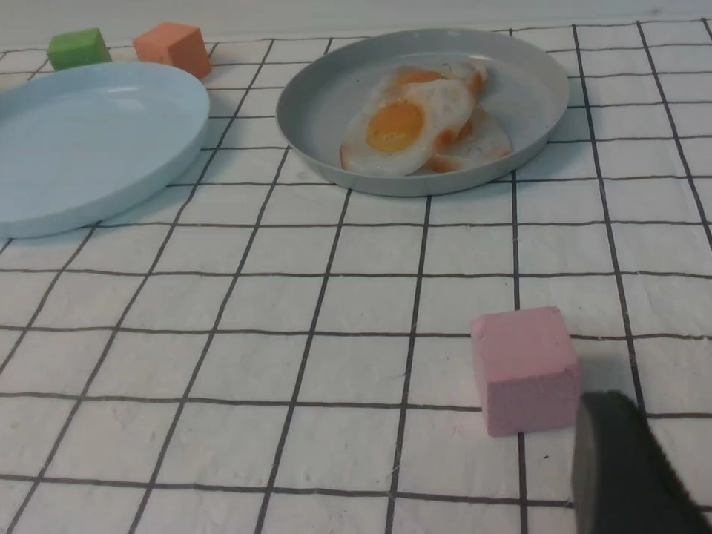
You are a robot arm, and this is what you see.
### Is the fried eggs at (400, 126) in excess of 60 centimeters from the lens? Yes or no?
No.

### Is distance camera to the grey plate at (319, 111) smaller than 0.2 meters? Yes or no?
No.

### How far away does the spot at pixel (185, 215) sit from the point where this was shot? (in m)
Approximately 0.405 meters.

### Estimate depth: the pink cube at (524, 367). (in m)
Looks like 0.241 meters.

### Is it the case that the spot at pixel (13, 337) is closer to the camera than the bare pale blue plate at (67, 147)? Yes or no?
Yes.

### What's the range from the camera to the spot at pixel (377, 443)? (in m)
Maybe 0.270 meters.

